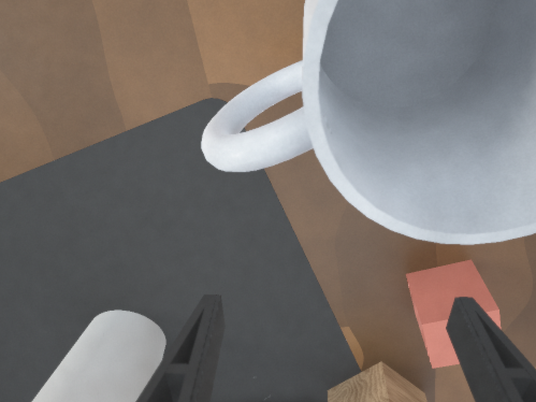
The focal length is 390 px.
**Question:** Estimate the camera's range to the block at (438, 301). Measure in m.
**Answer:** Estimated at 0.196 m.

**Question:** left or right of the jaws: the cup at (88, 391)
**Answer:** The answer is left.

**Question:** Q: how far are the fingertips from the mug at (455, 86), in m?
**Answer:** About 0.108 m.

